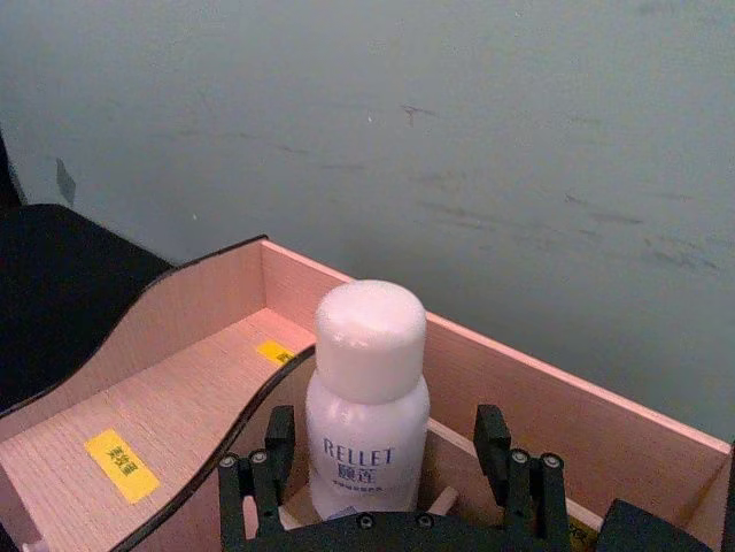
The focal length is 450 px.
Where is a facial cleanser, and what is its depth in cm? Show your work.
Location: (368, 426)
Edge pixels: (306, 401), (429, 395)
Apparent span = √((429 - 306)² + (401 - 395)²) = 123 px
Real span ≈ 4.2 cm
Depth = focal length × real span / apparent span = 450 × 4.2 / 123 = 15.4 cm
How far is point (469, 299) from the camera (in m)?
0.32
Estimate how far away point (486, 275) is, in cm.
30.3
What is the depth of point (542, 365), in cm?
20.3
